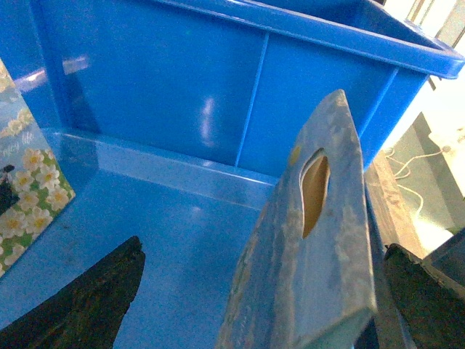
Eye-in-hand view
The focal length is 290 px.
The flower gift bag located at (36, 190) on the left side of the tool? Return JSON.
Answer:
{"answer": true}
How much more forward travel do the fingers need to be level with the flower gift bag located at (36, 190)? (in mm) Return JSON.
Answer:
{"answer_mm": 120}
